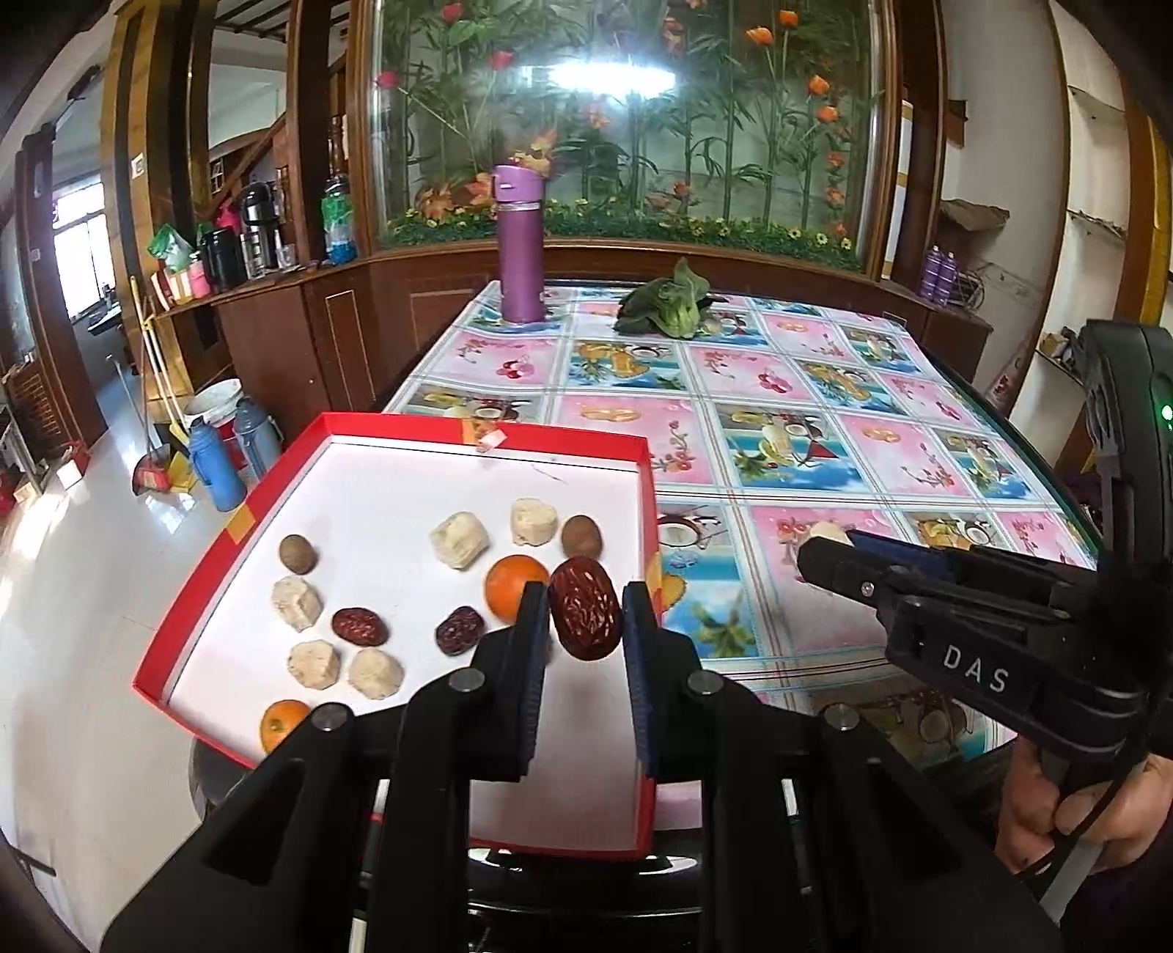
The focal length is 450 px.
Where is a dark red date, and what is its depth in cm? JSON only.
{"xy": [584, 607], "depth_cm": 11.4}
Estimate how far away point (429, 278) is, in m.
1.298
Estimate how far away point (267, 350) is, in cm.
126.3
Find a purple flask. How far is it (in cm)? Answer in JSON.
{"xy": [519, 187], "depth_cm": 47.9}
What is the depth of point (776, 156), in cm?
112.7
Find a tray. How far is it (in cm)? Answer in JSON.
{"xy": [364, 484], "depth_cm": 29.9}
